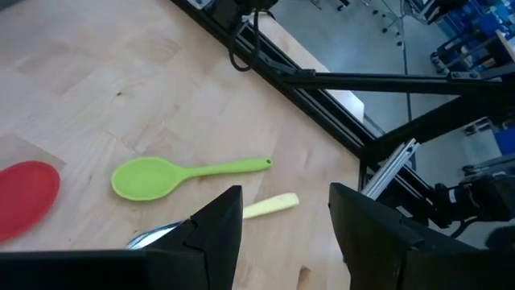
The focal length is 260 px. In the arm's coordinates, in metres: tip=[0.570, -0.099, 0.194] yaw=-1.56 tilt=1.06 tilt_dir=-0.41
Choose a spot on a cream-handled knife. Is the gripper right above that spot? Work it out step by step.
Cream-handled knife: pixel (269, 206)
Going straight down, the gripper lands at: (149, 257)
Offset right in the image ≈ 0.128 m
Offset up in the image ≈ 0.071 m
Image right, in the arm's axes = (cos(yaw), sin(yaw)) = (cos(-1.56), sin(-1.56)) = (0.011, -1.000)
Image up, in the arm's axes = (-sin(yaw), cos(yaw)) = (1.000, 0.011)
Move = offset right × image right + offset up × image up = 0.128 × (0.011, -1.000) + 0.071 × (1.000, 0.011) = (0.072, -0.127) m
Goal = tip + move = (0.570, -0.099) + (0.072, -0.127) = (0.642, -0.226) m
Length of the move = √(0.072² + (-0.127)²) = 0.146 m
Lined up (within 0.02 m)? 0.146 ≥ 0.02, so no
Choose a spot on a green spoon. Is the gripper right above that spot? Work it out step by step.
Green spoon: pixel (174, 175)
Going straight down, the gripper lands at: (149, 257)
Offset right in the image ≈ 0.003 m
Offset up in the image ≈ 0.078 m
Image right, in the arm's axes = (cos(yaw), sin(yaw)) = (cos(-1.56), sin(-1.56)) = (0.011, -1.000)
Image up, in the arm's axes = (-sin(yaw), cos(yaw)) = (1.000, 0.011)
Move = offset right × image right + offset up × image up = 0.003 × (0.011, -1.000) + 0.078 × (1.000, 0.011) = (0.078, -0.002) m
Goal = tip + move = (0.570, -0.099) + (0.078, -0.002) = (0.648, -0.101) m
Length of the move = √(0.078² + (-0.002)²) = 0.078 m
Lined up (within 0.02 m)? 0.078 ≥ 0.02, so no
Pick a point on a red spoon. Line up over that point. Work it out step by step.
Red spoon: pixel (23, 193)
Going straight down, the gripper lands at: (149, 257)
Offset right in the image ≈ -0.105 m
Offset up in the image ≈ 0.032 m
Image right, in the arm's axes = (cos(yaw), sin(yaw)) = (cos(-1.56), sin(-1.56)) = (0.011, -1.000)
Image up, in the arm's axes = (-sin(yaw), cos(yaw)) = (1.000, 0.011)
Move = offset right × image right + offset up × image up = -0.105 × (0.011, -1.000) + 0.032 × (1.000, 0.011) = (0.031, 0.105) m
Goal = tip + move = (0.570, -0.099) + (0.031, 0.105) = (0.601, 0.006) m
Length of the move = √(0.031² + 0.105²) = 0.109 m
Already lined up (within 0.02 m)? 0.109 ≥ 0.02, so no
